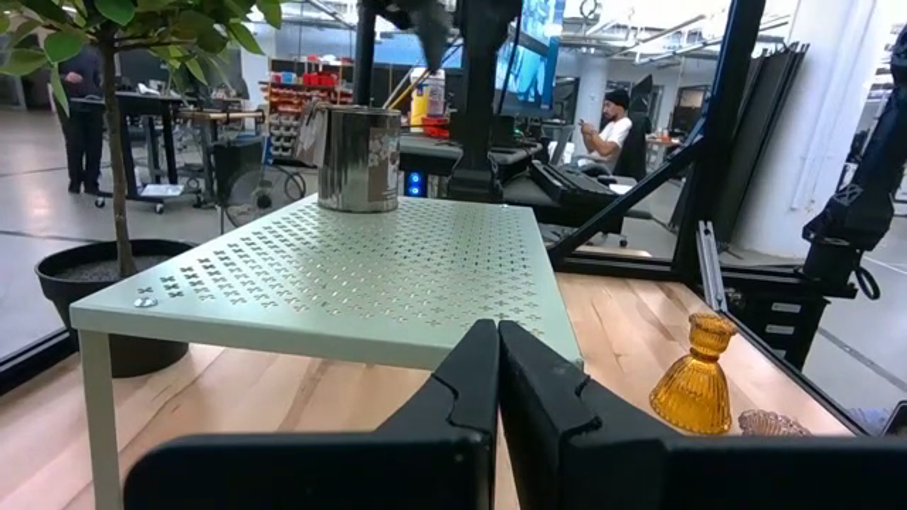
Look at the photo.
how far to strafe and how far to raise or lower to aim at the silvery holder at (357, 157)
90 millimeters to the left; 7 millimeters up
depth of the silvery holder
361 millimeters
